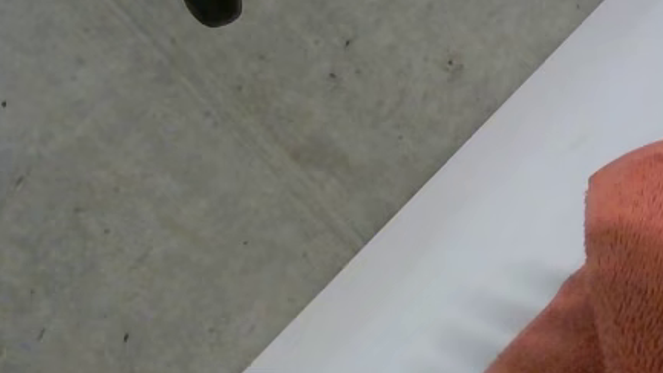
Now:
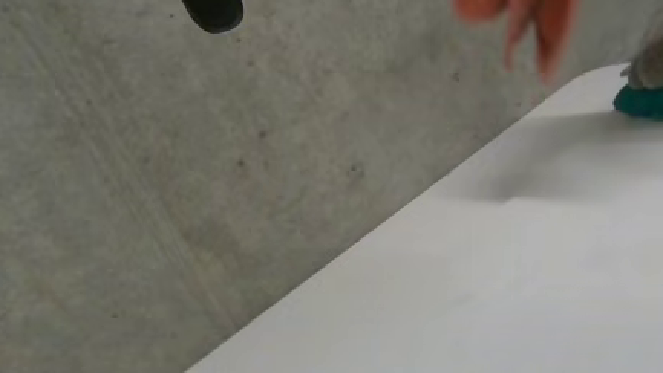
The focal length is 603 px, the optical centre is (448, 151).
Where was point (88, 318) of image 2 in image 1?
[221, 247]
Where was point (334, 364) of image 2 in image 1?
[453, 241]
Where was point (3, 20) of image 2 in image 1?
out of view
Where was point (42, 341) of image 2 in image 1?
[185, 273]
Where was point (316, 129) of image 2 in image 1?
[401, 28]
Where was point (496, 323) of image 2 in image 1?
[618, 151]
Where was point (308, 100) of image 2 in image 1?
out of view
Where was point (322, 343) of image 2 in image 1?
[441, 227]
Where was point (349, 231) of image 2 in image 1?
[460, 128]
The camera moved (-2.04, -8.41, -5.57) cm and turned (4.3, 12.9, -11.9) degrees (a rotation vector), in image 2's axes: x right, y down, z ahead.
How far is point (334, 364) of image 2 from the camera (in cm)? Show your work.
Same point in image 1: (453, 241)
Lens distortion: small
Corrected for the turn = (453, 241) rotated by (-4.3, -12.9, 11.9) degrees = (291, 275)
Shift in y = 275 - 364 = -89 px
Pixels from centre = 275 - 151 = 124 px
Depth = (focal length · move down - pixels from centre · move ahead) / shift = (603 · (-8.41) - 124 · (-5.57)) / (-89) = (-5071.23 - (-690.68)) / (-89) = -4380.55 / (-89) = 49.2 cm
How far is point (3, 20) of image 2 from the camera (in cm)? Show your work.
Same point in image 1: out of view, so can't triangulate
Depth ≈ 52.4 cm
